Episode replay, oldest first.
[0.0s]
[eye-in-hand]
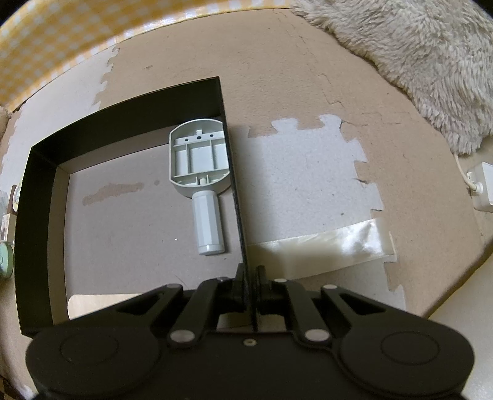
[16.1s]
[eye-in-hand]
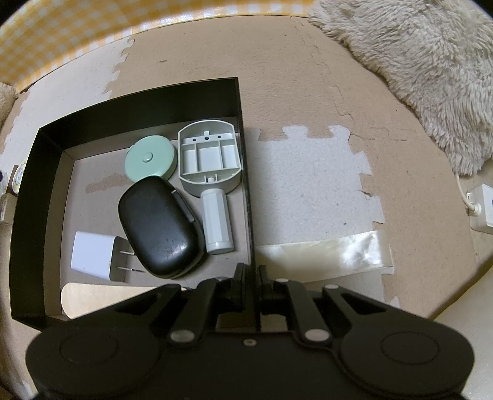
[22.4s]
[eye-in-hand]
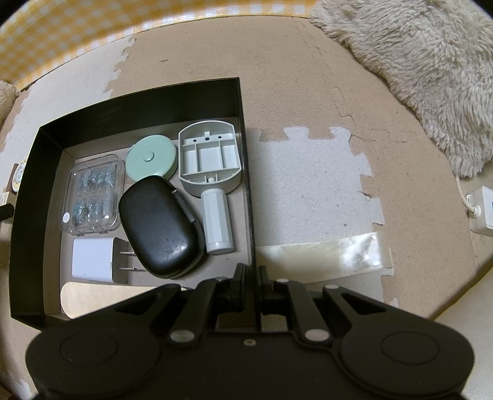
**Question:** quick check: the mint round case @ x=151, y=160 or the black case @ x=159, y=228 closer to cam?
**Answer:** black case

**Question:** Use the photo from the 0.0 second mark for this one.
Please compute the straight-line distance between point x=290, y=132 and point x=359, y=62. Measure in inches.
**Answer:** 6.8

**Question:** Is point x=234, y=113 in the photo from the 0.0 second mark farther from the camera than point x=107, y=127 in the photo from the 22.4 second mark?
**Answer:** yep

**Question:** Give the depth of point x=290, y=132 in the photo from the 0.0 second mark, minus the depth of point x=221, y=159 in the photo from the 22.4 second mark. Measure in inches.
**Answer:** 1.3

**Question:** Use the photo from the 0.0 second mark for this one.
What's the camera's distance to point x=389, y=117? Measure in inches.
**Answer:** 8.2

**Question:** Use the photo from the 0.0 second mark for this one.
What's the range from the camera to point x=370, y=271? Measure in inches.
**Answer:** 6.6

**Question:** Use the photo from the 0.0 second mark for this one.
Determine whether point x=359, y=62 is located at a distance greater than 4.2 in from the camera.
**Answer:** yep

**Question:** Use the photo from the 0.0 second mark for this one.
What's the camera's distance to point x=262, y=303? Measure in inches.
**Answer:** 3.6

